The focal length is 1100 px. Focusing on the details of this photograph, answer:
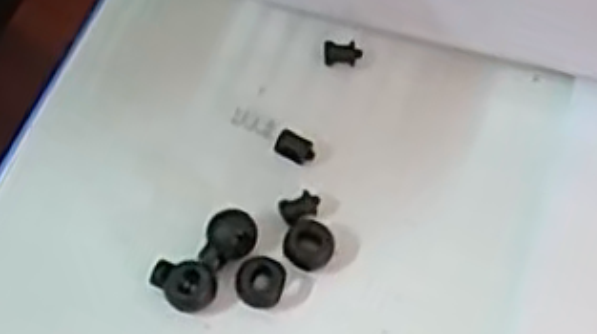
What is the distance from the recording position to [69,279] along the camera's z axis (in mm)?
391

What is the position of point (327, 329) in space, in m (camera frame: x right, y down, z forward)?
(0.010, 0.057, 0.384)

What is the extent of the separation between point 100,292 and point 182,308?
0.03 meters

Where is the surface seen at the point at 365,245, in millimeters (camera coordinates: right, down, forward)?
(24, 28, 395)

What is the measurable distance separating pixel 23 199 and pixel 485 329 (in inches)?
6.75

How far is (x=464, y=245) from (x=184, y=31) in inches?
5.46

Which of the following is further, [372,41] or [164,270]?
[372,41]

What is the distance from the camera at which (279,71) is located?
425mm

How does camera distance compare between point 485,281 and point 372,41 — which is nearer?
point 485,281

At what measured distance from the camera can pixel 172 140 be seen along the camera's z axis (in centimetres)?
41.2

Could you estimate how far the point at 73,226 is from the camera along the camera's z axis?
399mm

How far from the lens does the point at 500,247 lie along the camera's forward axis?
38.8cm

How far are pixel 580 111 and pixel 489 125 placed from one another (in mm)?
35

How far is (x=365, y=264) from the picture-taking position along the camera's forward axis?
0.39 metres

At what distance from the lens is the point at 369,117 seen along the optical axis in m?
0.42

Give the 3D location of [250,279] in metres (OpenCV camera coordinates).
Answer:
(-0.016, 0.039, 0.384)

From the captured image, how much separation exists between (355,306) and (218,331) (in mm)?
48

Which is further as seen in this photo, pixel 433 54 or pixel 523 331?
pixel 433 54

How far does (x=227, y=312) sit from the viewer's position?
0.39 m

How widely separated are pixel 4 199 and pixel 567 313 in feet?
0.67

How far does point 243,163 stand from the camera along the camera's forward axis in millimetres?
407
